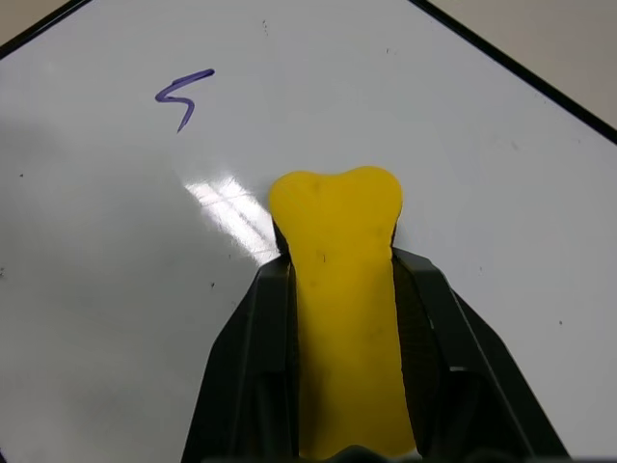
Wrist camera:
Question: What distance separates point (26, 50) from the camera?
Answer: Somewhere near 14.3 centimeters.

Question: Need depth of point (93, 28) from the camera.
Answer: It's 14.6 centimeters away.

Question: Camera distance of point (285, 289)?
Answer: About 8.0 centimeters.

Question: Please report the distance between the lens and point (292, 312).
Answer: Around 7.9 centimeters.

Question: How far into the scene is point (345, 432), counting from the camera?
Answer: I'd estimate 8.2 centimeters.

